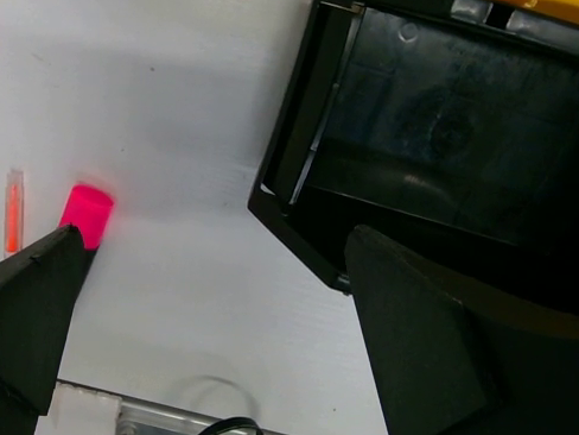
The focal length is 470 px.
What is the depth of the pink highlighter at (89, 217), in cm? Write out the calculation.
True size ≈ 2.6 cm
Endpoints: (64, 208), (106, 224)
Size in pixels = √((106 - 64)² + (224 - 208)²) = 45 px
Depth = focal length · true size / size in pixels = 470 · 2.6 / 45 = 27.2 cm
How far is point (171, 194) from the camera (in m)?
0.273
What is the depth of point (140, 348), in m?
0.318
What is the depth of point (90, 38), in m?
0.246
